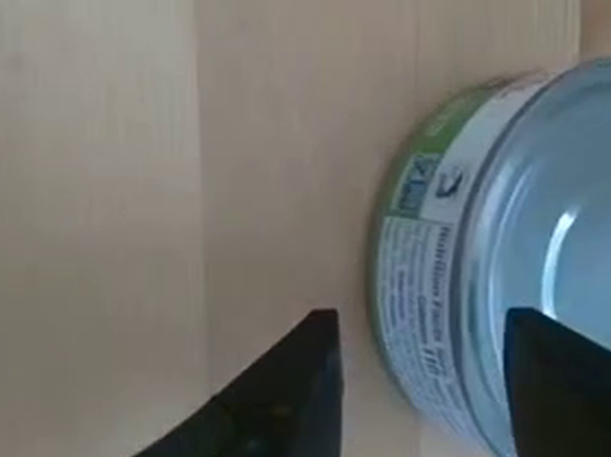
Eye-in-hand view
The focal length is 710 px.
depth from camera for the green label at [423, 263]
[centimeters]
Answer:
Roughly 13.3 cm from the viewpoint.
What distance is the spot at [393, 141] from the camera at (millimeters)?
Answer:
Its depth is about 152 mm.
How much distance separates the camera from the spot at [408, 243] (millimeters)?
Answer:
The camera is 139 mm from the spot at [408, 243].
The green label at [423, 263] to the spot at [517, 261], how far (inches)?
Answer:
It's about 0.7 in.
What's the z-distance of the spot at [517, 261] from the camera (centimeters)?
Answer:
It's roughly 12.8 cm from the lens.
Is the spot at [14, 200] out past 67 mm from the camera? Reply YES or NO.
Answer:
YES.
